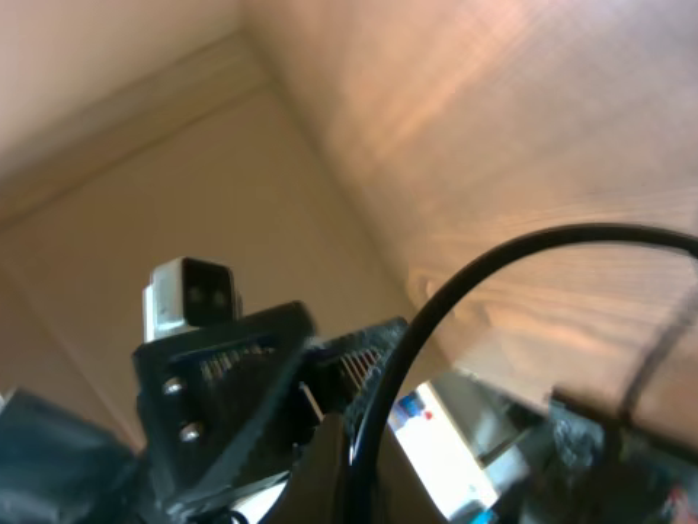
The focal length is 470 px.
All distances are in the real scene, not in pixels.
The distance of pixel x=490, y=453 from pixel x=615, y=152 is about 244.2 centimetres.
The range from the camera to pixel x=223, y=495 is 19.3 centimetres.
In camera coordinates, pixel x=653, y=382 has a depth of 38.4 centimetres.
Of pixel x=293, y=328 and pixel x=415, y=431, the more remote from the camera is pixel x=415, y=431.
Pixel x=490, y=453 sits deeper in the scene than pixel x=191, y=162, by 151.9 centimetres.
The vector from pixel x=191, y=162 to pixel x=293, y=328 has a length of 79.5 centimetres.
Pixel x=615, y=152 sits 28.6 centimetres from the camera.
